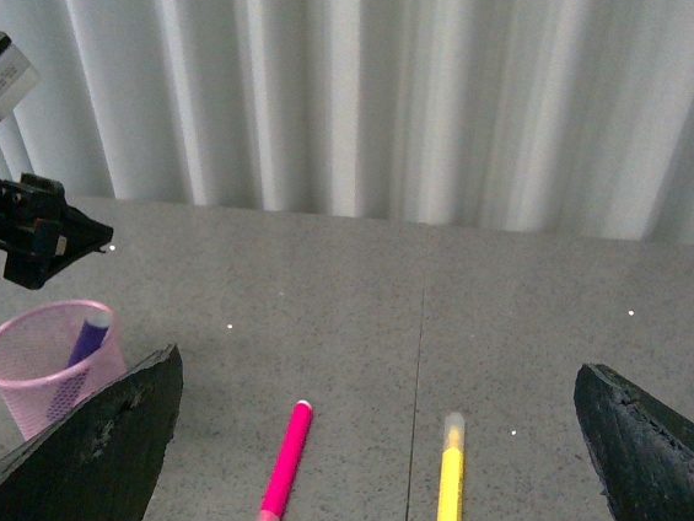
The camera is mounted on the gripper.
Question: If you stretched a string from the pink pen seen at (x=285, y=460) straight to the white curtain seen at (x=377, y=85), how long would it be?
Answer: 474mm.

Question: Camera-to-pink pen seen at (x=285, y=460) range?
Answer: 348mm.

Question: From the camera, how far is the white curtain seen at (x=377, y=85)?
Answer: 633mm.

